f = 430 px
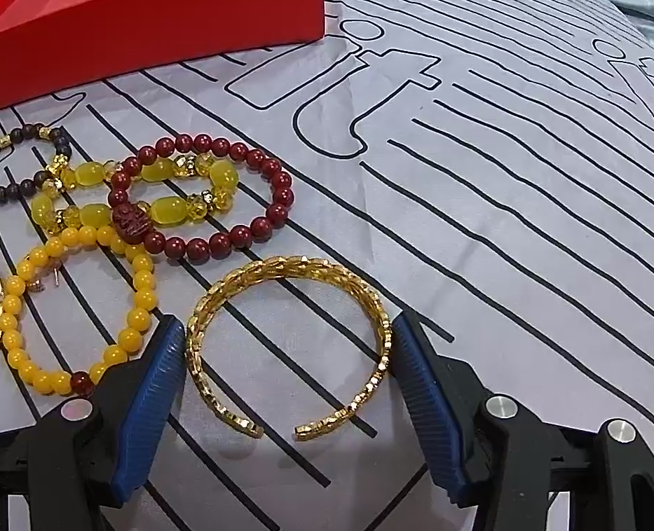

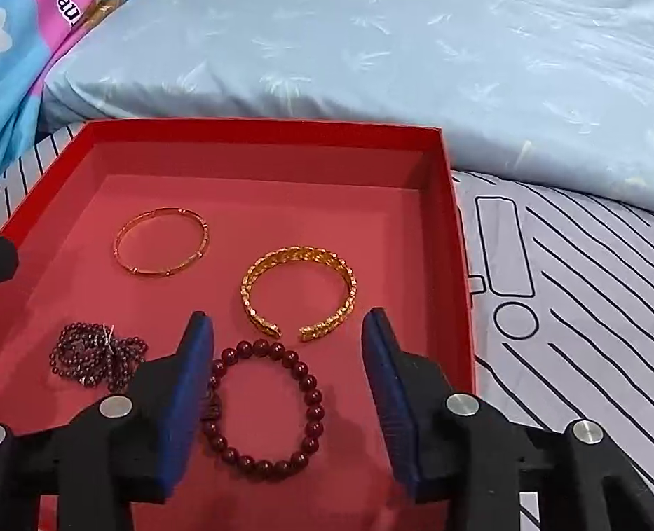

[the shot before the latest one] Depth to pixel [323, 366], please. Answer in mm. 124
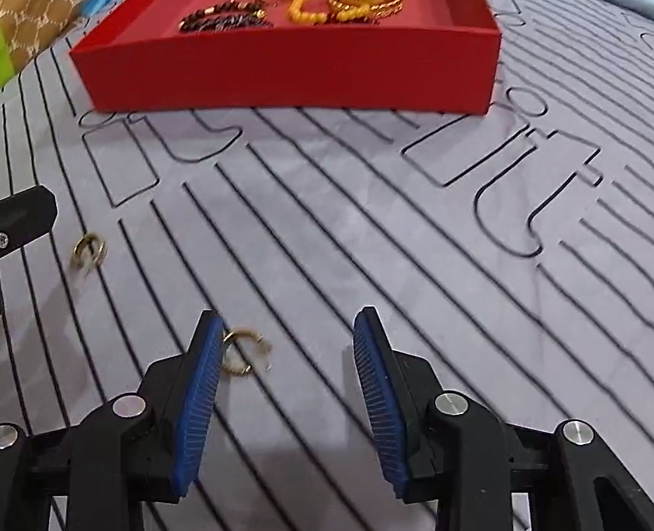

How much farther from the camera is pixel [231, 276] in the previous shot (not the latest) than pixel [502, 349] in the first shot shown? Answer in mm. 111
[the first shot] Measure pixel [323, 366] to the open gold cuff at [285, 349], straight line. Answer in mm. 12
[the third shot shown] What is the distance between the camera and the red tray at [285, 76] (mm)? 205
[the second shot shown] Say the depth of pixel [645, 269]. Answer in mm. 231
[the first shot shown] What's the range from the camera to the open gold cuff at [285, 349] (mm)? 127
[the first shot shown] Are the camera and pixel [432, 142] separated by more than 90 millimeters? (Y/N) Y.
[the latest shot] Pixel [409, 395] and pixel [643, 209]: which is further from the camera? pixel [643, 209]
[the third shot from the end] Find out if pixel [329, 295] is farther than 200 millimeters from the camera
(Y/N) N.
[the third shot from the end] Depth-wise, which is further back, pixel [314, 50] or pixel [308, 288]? pixel [314, 50]
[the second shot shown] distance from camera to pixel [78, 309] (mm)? 218
